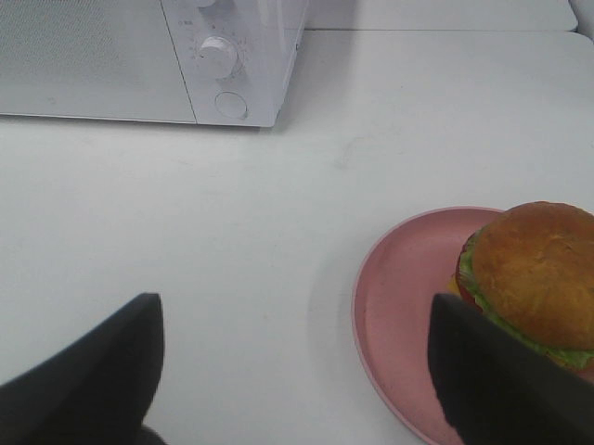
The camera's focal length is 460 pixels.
* **point (x=592, y=237) camera distance:** 26 cm
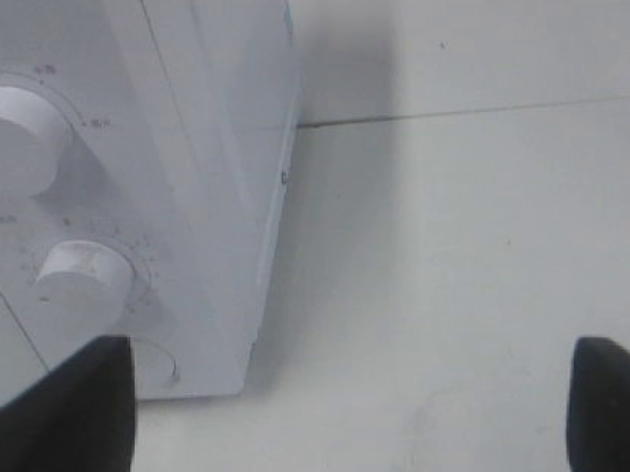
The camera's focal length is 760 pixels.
* **point (x=514, y=341) camera distance:** 40 cm
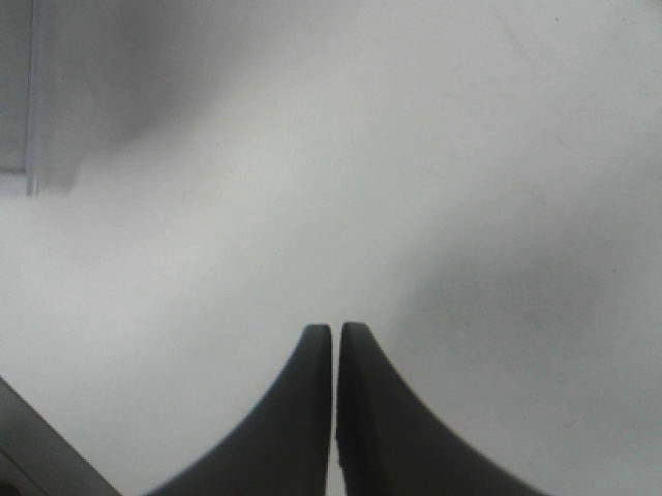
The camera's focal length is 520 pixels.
* **point (x=164, y=105) camera distance:** 22 cm
